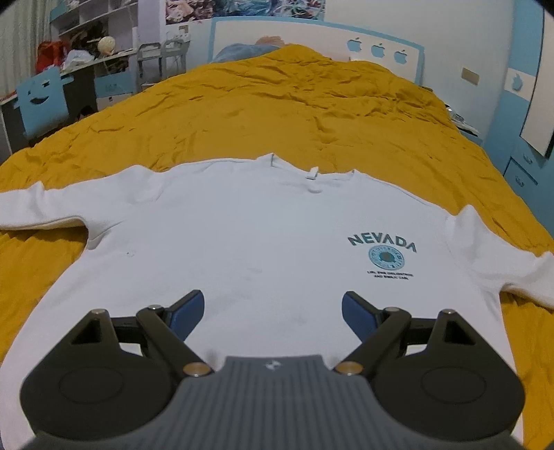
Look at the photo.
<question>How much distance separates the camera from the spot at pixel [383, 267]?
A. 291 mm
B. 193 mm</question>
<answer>A</answer>
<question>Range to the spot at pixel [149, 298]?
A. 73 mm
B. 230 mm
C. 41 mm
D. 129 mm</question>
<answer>B</answer>
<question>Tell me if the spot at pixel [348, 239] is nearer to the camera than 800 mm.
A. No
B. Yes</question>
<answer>B</answer>
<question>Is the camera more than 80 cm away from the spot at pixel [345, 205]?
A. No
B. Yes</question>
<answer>A</answer>
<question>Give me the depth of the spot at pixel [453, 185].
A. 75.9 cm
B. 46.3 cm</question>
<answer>B</answer>
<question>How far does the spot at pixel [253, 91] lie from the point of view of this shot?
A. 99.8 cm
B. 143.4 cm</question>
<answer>A</answer>
